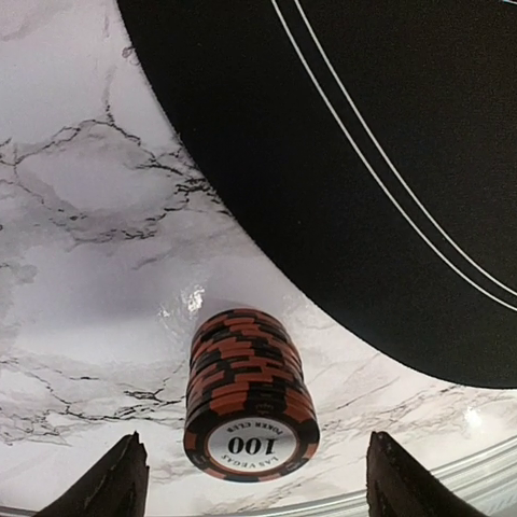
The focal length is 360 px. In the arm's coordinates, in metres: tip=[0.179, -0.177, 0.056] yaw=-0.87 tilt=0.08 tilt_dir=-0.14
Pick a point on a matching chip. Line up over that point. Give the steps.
Matching chip: pixel (251, 425)
Where the gripper would land: (255, 446)
Offset right in the image ≈ -0.001 m
Offset up in the image ≈ 0.008 m
Image right, in the arm's axes = (cos(yaw), sin(yaw)) = (cos(-0.87), sin(-0.87)) = (0.645, -0.764)
Image up, in the arm's axes = (-sin(yaw), cos(yaw)) = (0.764, 0.645)
Move = offset right * image right + offset up * image up = -0.001 * (0.645, -0.764) + 0.008 * (0.764, 0.645) = (0.005, 0.006) m
Goal = tip + move = (0.179, -0.177) + (0.005, 0.006) = (0.184, -0.171) m
Distance to move = sqrt(0.005^2 + 0.006^2) = 0.008 m
Lined up before moving (within 0.02 m)? 0.008 < 0.02, so yes
